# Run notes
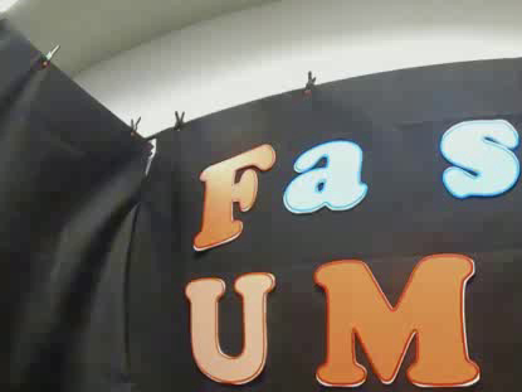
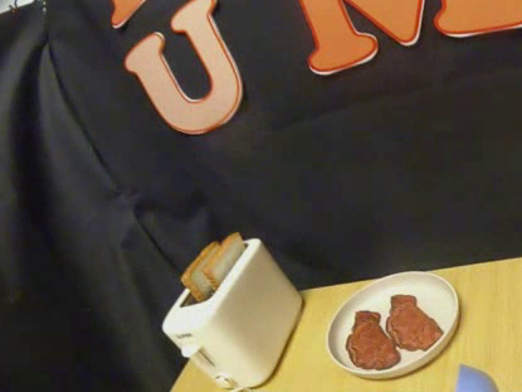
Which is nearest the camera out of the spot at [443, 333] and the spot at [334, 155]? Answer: the spot at [443, 333]
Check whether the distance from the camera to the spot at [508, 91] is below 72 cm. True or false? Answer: true
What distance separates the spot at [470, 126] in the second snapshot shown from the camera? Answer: 51.6 cm
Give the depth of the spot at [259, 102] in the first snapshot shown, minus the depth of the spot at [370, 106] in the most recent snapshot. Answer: 72.7 cm
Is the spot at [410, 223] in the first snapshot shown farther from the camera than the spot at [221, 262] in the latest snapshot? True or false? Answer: true
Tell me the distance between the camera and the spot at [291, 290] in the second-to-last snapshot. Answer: 89.8 cm
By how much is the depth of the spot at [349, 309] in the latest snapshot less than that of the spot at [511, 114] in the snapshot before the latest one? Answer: 28.4 cm
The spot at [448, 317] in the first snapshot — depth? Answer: 67.9 cm
